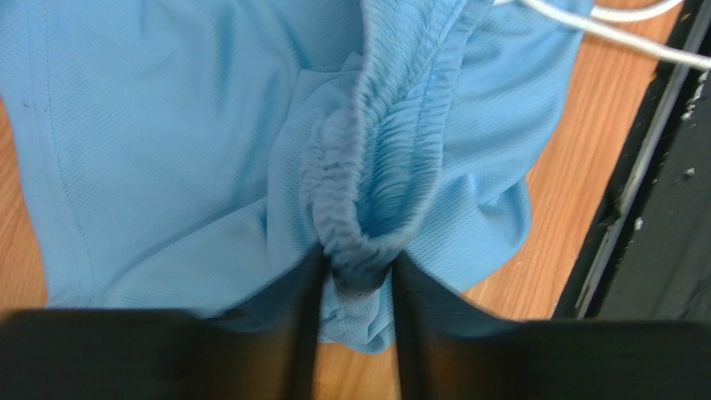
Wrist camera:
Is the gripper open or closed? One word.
Closed
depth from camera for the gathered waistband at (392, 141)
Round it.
17 cm
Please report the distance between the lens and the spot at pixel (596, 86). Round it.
21 cm
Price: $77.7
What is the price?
$77.7
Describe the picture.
Dark, blurry gripper fingers pinch the gathered elastic band of a light blue garment lying on a wood-grain surface, with a white cable at the top right and a dark edge on the right.
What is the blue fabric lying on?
A wood-grain surface
